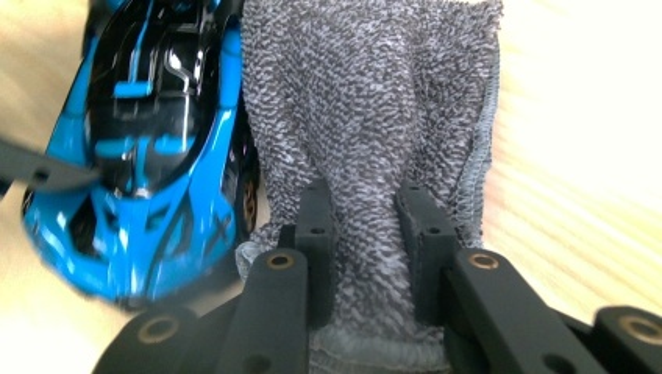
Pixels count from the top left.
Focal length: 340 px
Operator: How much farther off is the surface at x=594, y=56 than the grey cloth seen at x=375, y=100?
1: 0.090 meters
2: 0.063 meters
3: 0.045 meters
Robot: 2: 0.063 meters
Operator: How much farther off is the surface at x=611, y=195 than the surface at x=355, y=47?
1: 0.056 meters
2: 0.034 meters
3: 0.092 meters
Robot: 2: 0.034 meters
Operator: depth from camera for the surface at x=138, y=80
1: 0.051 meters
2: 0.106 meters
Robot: 2: 0.106 meters
